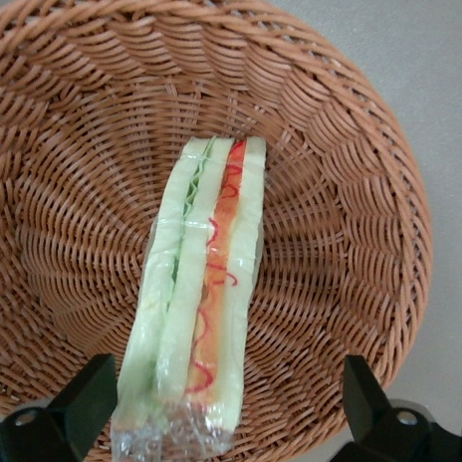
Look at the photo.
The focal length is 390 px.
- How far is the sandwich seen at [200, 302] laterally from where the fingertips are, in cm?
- left: 1.4 centimeters
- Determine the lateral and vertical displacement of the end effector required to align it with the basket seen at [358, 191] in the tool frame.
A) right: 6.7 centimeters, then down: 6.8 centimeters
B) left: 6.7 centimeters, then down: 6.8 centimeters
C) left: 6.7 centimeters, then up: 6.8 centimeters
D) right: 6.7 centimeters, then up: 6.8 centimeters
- D
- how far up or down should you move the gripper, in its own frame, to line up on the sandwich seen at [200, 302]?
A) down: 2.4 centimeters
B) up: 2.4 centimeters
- B
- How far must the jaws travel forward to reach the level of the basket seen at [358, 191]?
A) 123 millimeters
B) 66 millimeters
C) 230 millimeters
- B
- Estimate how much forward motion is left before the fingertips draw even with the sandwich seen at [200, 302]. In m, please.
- 0.006 meters
